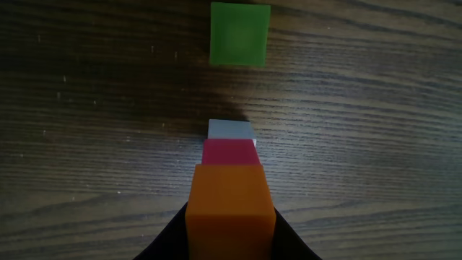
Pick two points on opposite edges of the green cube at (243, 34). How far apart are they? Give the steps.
Actual size ≈ 2.5 cm
Endpoints: (211, 33), (267, 35)
Apparent size = √((267 − 211)² + (35 − 33)²) = 56 px
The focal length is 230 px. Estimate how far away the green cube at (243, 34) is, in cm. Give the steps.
Depth = focal length × actual size ÷ apparent size = 230 × 2.5 ÷ 56 = 10.3 cm
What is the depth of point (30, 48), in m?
0.126
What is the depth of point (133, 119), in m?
0.143
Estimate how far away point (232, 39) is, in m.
0.103
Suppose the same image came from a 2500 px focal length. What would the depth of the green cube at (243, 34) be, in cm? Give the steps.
Depth = focal length × actual size ÷ apparent size = 2500 × 2.5 ÷ 56 = 111.6 cm
